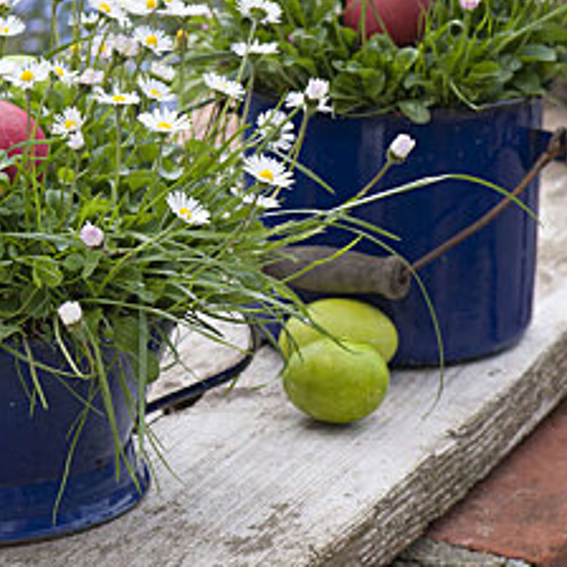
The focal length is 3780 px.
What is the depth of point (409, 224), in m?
2.04
